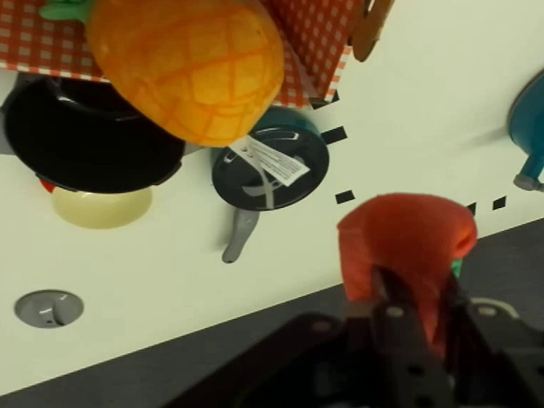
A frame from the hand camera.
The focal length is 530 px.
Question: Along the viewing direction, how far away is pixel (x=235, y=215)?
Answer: 56.9 cm, roughly.

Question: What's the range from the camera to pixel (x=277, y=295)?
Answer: Roughly 74.4 cm.

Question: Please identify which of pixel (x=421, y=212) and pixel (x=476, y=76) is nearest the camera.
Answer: Pixel (x=421, y=212) is nearer.

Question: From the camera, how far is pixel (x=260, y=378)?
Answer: The depth is 10.1 cm.

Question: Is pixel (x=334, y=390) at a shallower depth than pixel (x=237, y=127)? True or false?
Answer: true

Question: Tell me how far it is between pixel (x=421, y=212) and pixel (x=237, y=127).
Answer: Somewhere around 13.8 cm.

